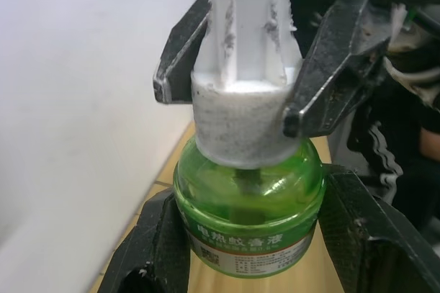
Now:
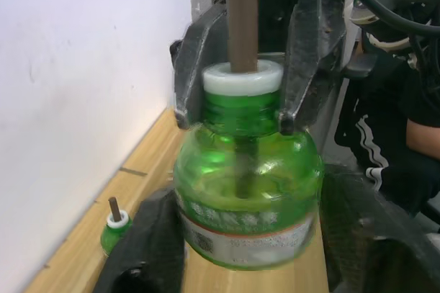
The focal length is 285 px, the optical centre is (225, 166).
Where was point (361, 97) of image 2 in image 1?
[374, 105]
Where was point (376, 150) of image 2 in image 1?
[390, 156]
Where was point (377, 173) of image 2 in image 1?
[391, 180]
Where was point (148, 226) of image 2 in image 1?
on the gripper
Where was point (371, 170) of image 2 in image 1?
[386, 177]
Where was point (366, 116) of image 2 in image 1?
[379, 123]
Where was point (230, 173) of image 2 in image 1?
moved
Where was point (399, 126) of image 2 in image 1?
[412, 133]
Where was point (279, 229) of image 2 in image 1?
moved
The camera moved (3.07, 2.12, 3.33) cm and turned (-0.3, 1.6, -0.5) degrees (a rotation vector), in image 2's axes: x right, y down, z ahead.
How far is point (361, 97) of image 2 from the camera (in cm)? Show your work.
In image 1: (374, 105)
Lens distortion: small
With the camera's turn undone = (374, 105) rotated by (0.3, -1.6, 0.5) degrees = (365, 106)
Disparity in y = 106 − 97 = 9 px, too small to triangulate
Depth by eye ≈ 89.1 cm
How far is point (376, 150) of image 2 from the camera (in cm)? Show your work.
In image 1: (390, 156)
Lens distortion: small
With the camera's turn undone = (390, 156) rotated by (0.3, -1.6, 0.5) degrees = (380, 156)
Disparity in y = 156 − 150 = 6 px, too small to triangulate
Depth by eye ≈ 87.2 cm
